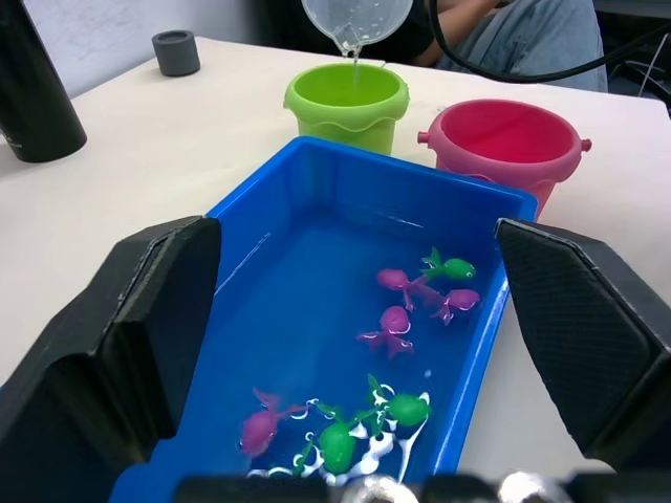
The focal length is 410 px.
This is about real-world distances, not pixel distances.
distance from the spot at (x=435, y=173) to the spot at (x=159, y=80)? ~58 cm
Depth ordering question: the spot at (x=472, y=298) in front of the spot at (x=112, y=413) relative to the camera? no
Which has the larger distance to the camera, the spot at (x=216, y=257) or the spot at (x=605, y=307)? the spot at (x=216, y=257)
